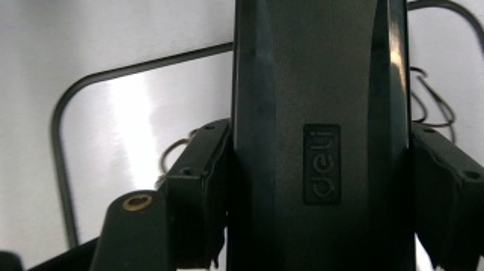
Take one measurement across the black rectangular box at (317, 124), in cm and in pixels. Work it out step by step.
Actual size ≈ 4.3 cm
Edge pixels: (232, 124), (409, 124)
Size in the image = 409 - 232 = 177 px
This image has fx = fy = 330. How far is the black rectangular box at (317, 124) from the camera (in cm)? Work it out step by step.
Distance from the camera = focal length * actual size / size in the image = 330 * 4.3 / 177 = 8.0 cm
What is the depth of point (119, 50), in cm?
12.4
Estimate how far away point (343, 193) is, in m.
0.078
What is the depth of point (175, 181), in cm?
6.3
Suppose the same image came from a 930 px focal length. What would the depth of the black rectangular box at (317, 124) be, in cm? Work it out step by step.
Distance from the camera = focal length * actual size / size in the image = 930 * 4.3 / 177 = 22.6 cm
